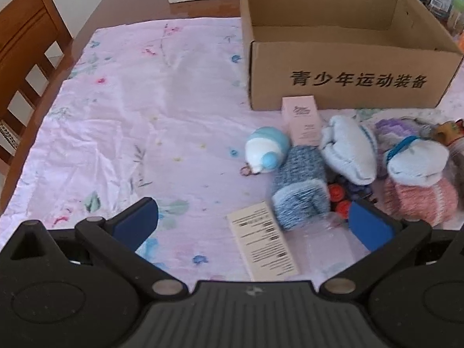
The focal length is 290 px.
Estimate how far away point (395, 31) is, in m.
0.489
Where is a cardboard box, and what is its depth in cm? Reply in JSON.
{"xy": [323, 58], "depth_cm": 31.6}
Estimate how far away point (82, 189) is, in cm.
30.0
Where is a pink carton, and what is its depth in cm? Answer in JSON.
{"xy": [299, 112], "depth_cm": 34.0}
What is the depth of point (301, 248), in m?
0.267
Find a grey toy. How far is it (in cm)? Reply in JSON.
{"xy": [301, 196], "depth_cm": 25.2}
